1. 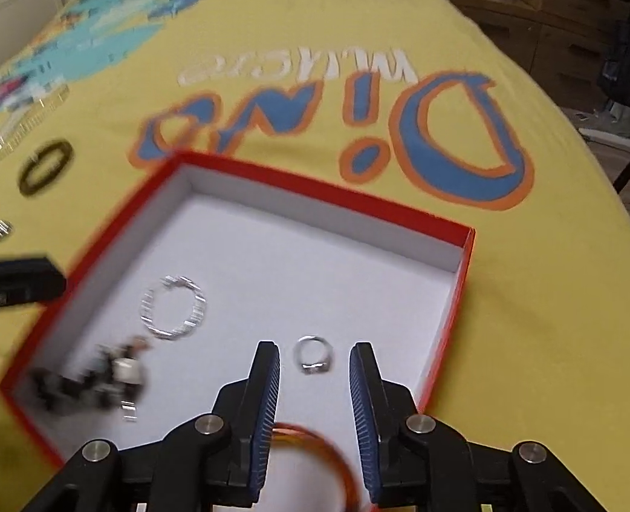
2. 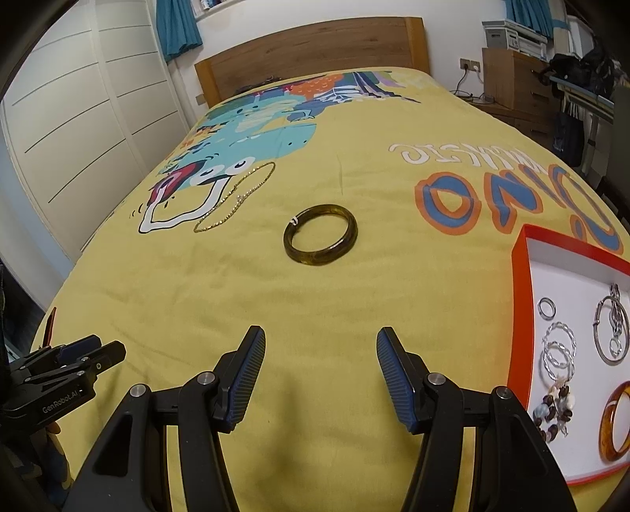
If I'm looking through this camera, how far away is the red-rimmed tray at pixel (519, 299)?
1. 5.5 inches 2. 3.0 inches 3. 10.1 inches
1. 5.5 inches
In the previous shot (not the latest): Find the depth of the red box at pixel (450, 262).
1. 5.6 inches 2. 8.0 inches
2. 8.0 inches
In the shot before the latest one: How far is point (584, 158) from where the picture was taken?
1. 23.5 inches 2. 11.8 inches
2. 11.8 inches
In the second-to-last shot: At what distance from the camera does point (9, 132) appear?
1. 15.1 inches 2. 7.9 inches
1. 15.1 inches
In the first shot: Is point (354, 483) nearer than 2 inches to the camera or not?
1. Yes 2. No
2. No
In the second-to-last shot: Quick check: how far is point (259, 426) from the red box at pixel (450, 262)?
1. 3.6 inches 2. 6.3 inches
2. 6.3 inches
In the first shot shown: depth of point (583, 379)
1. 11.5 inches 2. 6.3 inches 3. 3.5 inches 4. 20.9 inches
2. 6.3 inches
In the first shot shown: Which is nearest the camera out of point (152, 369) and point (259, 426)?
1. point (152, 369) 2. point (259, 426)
2. point (259, 426)
